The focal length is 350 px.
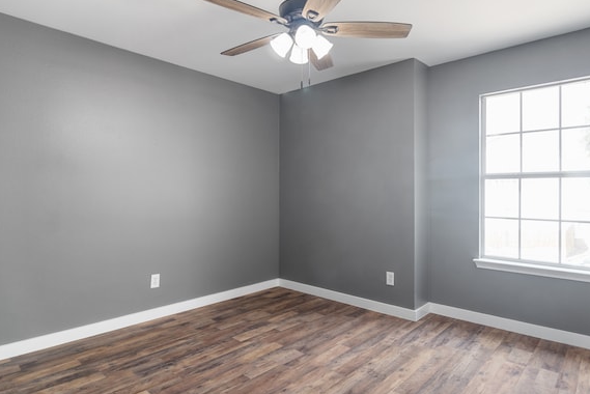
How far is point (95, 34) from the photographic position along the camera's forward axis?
293 cm

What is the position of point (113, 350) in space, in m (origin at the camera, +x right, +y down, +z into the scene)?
(-1.38, 1.17, 2.71)

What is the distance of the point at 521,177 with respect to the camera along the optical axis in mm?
3038

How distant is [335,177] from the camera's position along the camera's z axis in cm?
400

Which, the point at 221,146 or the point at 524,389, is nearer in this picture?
the point at 524,389

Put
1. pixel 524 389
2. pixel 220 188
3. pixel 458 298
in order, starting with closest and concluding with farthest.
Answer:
1. pixel 524 389
2. pixel 458 298
3. pixel 220 188

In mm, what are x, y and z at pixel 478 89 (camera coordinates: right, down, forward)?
(1688, -986, 3233)

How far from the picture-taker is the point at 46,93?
110 inches

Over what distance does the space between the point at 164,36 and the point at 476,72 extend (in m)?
2.77

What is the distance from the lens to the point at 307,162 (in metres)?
4.27

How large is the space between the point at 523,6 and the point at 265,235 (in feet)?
11.0

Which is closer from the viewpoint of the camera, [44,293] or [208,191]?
[44,293]

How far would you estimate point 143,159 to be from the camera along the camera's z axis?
3.35m

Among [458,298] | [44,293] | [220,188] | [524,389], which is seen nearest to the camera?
[524,389]

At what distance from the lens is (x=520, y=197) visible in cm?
307

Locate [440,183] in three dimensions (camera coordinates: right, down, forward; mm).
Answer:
(1438, -138, 3473)

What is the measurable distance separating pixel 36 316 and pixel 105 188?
1.11 m

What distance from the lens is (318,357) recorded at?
2591 mm

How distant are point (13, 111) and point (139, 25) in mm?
1114

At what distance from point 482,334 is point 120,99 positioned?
12.3 feet

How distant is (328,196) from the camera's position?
13.4 ft

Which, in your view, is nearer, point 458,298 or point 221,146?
point 458,298

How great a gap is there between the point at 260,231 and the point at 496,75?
9.75ft
